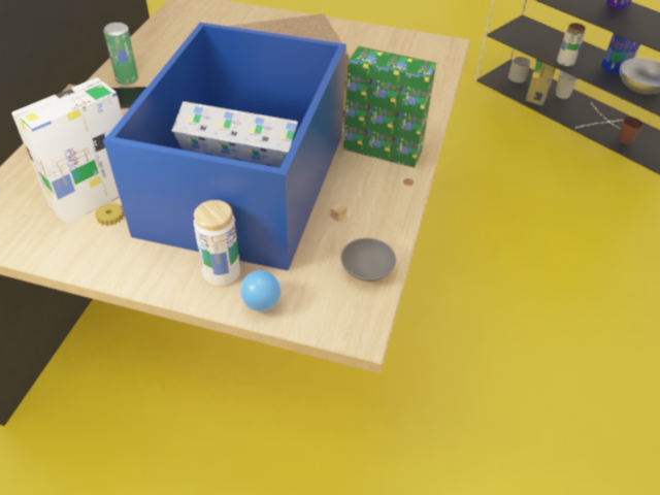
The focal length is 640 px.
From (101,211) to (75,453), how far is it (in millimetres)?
769

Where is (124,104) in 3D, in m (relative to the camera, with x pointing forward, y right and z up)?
(1.438, -0.462, 0.321)

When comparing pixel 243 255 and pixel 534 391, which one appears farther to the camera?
pixel 534 391

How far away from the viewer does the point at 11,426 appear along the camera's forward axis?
5.501 ft

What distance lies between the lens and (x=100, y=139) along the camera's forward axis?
113.6 cm

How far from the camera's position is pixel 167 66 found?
116.1 centimetres

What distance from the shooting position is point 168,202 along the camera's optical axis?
1074mm

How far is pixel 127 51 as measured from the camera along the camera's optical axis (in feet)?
4.75

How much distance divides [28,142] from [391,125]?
663mm

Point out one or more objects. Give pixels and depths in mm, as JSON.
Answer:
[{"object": "jar", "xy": [217, 242], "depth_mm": 1015}, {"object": "box", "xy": [72, 146], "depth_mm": 1103}, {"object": "gear", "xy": [109, 215], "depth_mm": 1189}, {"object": "ball", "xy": [260, 291], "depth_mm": 1016}]

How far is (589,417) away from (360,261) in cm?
98.7

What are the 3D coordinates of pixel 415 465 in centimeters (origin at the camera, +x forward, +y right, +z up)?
(163.7, 21.6, -55.4)

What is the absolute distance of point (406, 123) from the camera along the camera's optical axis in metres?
1.25

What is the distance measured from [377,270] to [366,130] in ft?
1.08

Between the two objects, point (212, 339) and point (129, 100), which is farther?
point (212, 339)

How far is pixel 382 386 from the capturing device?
1.79m

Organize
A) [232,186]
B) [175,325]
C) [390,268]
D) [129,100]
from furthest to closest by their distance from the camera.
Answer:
[175,325] > [129,100] > [390,268] > [232,186]

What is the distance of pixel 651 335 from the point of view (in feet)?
6.36
